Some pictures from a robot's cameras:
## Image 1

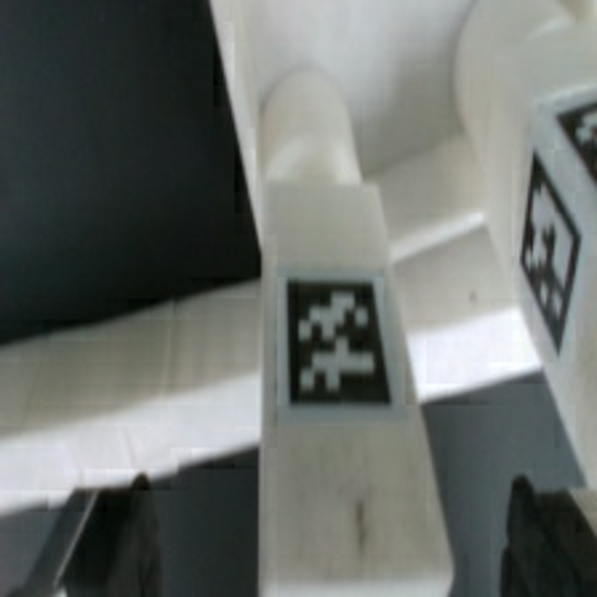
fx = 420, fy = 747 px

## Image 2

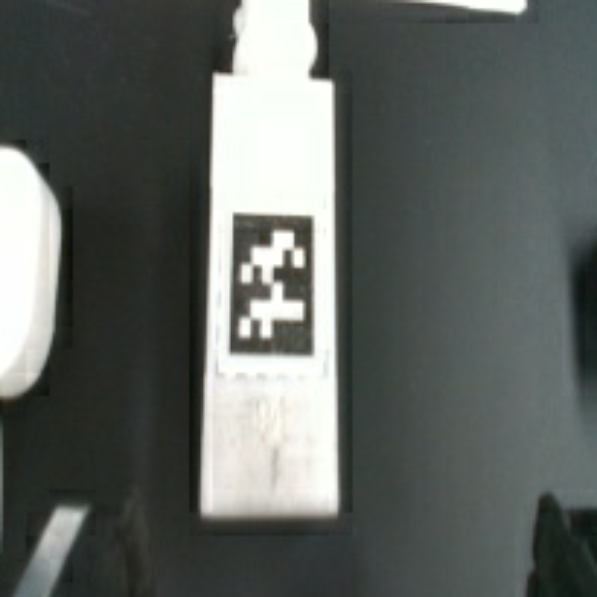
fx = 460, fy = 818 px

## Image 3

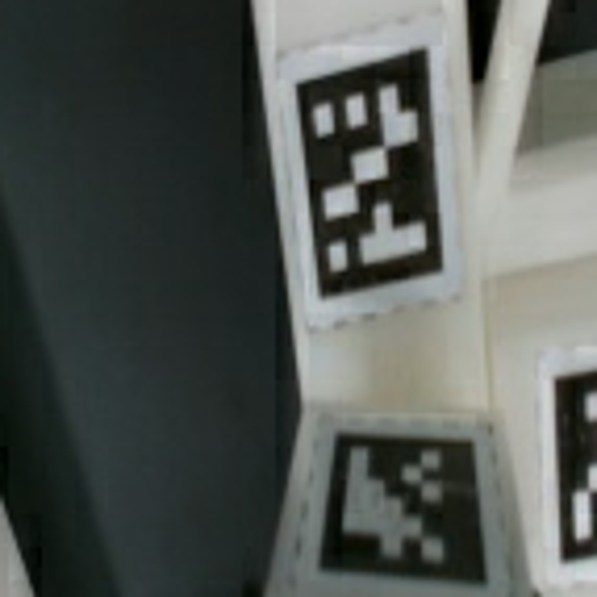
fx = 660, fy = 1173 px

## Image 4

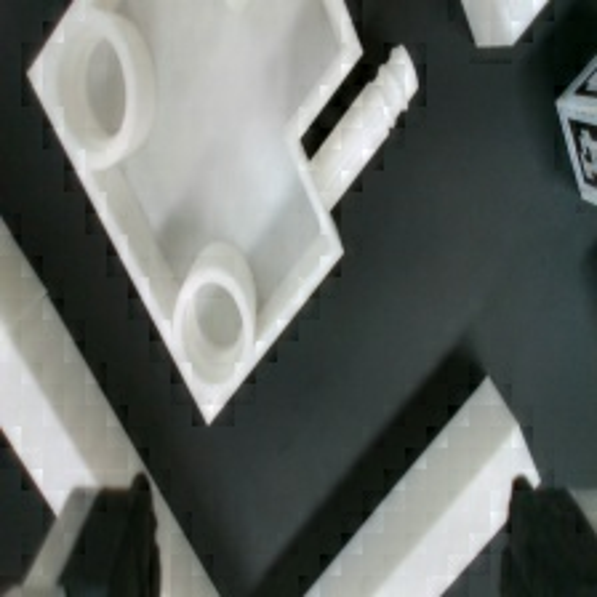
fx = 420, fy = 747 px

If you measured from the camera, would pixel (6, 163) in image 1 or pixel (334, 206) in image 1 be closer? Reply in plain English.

Between pixel (334, 206) in image 1 and pixel (6, 163) in image 1, the nearer to the camera turns out to be pixel (334, 206) in image 1.

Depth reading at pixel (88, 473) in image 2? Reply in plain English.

Along the camera's viewing axis, pixel (88, 473) in image 2 is 13.2 centimetres out.

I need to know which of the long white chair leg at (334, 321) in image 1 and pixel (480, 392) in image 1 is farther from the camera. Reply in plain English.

Looking at the long white chair leg at (334, 321) in image 1 and pixel (480, 392) in image 1, the one further back is pixel (480, 392) in image 1.

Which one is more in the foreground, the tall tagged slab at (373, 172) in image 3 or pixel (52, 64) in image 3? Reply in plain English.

Of the tall tagged slab at (373, 172) in image 3 and pixel (52, 64) in image 3, nearest the camera position is the tall tagged slab at (373, 172) in image 3.

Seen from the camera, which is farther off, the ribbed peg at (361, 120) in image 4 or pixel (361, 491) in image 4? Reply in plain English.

Comparing how far the ribbed peg at (361, 120) in image 4 and pixel (361, 491) in image 4 are from the camera, the farther is pixel (361, 491) in image 4.

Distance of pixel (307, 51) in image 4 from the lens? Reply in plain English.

The distance between the lens and pixel (307, 51) in image 4 is 18.0 centimetres.

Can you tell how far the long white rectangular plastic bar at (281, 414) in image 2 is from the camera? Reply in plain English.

From the lens, the long white rectangular plastic bar at (281, 414) in image 2 is about 10.6 centimetres away.

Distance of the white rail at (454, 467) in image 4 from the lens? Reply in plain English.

The white rail at (454, 467) in image 4 is at a depth of 19.7 centimetres.

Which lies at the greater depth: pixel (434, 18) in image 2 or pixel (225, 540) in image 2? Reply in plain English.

Depth comparison of pixel (434, 18) in image 2 and pixel (225, 540) in image 2: the farther is pixel (434, 18) in image 2.

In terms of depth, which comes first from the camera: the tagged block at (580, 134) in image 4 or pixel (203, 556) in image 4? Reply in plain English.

Out of the tagged block at (580, 134) in image 4 and pixel (203, 556) in image 4, closest to the camera is the tagged block at (580, 134) in image 4.

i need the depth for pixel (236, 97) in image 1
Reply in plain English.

The depth of pixel (236, 97) in image 1 is 12.1 centimetres.

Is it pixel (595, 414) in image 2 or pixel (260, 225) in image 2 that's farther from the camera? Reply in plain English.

Comparing how far pixel (595, 414) in image 2 and pixel (260, 225) in image 2 are from the camera, the farther is pixel (595, 414) in image 2.

